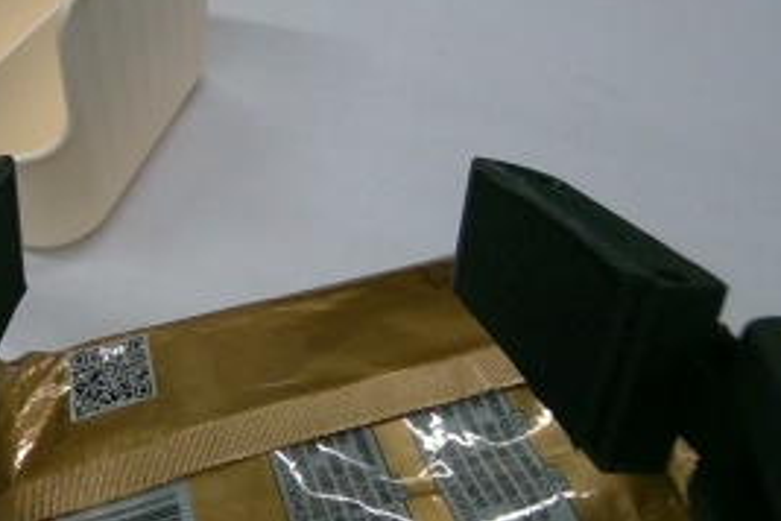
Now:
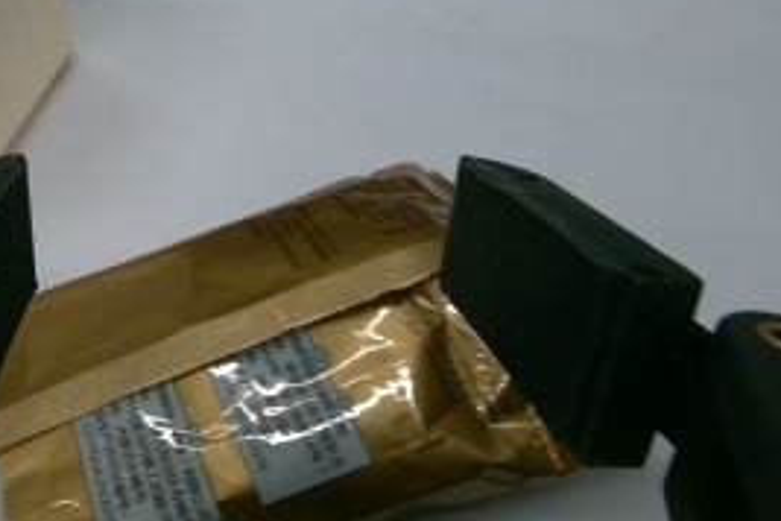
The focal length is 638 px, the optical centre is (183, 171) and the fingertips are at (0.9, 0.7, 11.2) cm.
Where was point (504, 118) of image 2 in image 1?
[655, 196]
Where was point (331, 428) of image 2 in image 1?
[548, 508]
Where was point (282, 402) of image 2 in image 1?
[484, 462]
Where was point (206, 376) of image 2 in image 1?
[403, 426]
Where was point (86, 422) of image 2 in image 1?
[282, 457]
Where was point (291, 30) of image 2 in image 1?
[425, 80]
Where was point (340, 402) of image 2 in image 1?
[546, 470]
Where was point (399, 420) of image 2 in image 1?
[608, 498]
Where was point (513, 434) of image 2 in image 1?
out of view
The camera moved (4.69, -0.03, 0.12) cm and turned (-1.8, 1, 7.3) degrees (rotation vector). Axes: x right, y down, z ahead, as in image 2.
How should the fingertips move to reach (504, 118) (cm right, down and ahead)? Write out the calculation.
In image 1: (655, 196)
Lens distortion: small
With the camera's turn undone = (655, 196) rotated by (1.8, -1, -7.3) degrees = (636, 117)
Parallax in x = 636 − 504 = 132 px
Pixels from centre = 636 − 183 = 453 px
Depth = (focal length × move right − pixels from centre × move ahead) ÷ parallax = (638 × 4.69 − 453 × 0.12) ÷ 132 = (2992.22 − 54.36) ÷ 132 = 2937.86 ÷ 132 = 22.3 cm
Right of the camera = (x − centre x) × depth ÷ focal length = (504 − 183) × 22.3 ÷ 638 = 11.2 cm
Down from the camera = (y − centre y) × depth ÷ focal length = (118 − 171) × 22.3 ÷ 638 = -1.9 cm
Offset = (right, down, depth) − fingertips = (11.2, -1.9, 22.3) − (0.9, 0.7, 11.2) = (10.3, -2.6, 11.1) cm
Between the fingers? no
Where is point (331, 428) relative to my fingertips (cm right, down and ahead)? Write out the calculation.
In image 1: (548, 508)
Lens distortion: small
With the camera's turn undone = (548, 508) rotated by (1.8, -1, -7.3) degrees = (566, 433)
Parallax in x = 566 − 331 = 235 px
Pixels from centre = 566 − 183 = 383 px
Depth = (focal length × move right − pixels from centre × move ahead) ÷ parallax = (638 × 4.69 − 383 × 0.12) ÷ 235 = (2992.22 − 45.96) ÷ 235 = 2946.26 ÷ 235 = 12.5 cm
Right of the camera = (x − centre x) × depth ÷ focal length = (331 − 183) × 12.5 ÷ 638 = 2.9 cm
Down from the camera = (y − centre y) × depth ÷ focal length = (428 − 171) × 12.5 ÷ 638 = 5.0 cm
Offset = (right, down, depth) − fingertips = (2.9, 5.0, 12.5) − (0.9, 0.7, 11.2) = (2.0, 4.3, 1.3) cm
Between the fingers? no
